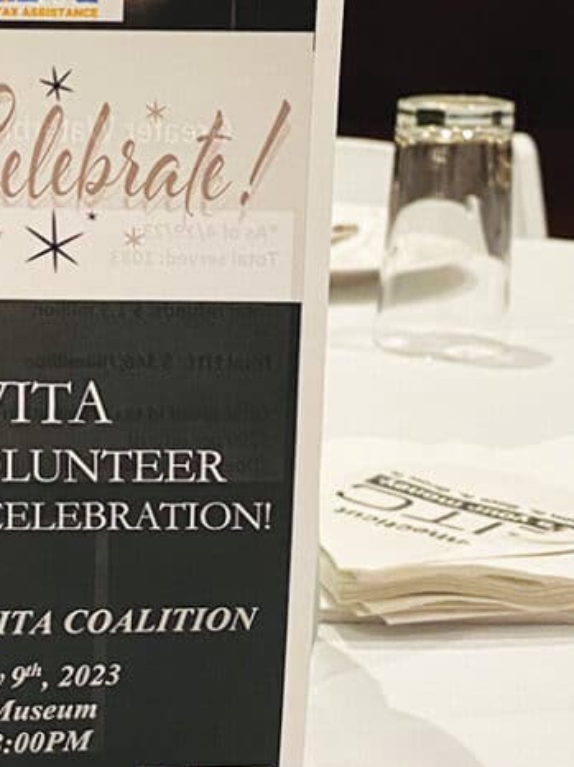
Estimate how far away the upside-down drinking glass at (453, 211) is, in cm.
100.6
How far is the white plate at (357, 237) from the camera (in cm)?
120.0
